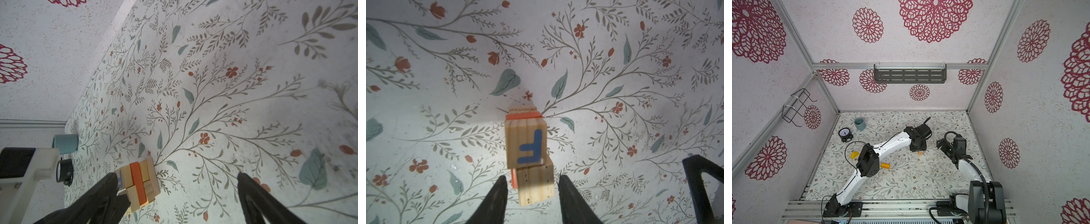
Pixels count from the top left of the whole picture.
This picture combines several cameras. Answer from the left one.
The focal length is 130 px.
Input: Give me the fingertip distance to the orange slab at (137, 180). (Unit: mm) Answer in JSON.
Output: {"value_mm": 137}
